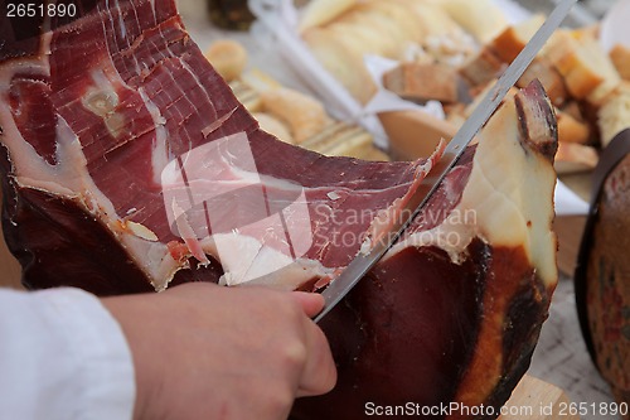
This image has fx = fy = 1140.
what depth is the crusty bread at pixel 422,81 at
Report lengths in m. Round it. 1.01 metres
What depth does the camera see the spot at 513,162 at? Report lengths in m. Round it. 0.48 metres
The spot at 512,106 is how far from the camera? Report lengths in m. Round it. 0.48 metres
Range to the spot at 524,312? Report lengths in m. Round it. 0.48 metres
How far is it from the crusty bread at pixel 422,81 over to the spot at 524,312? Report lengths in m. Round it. 0.55 metres
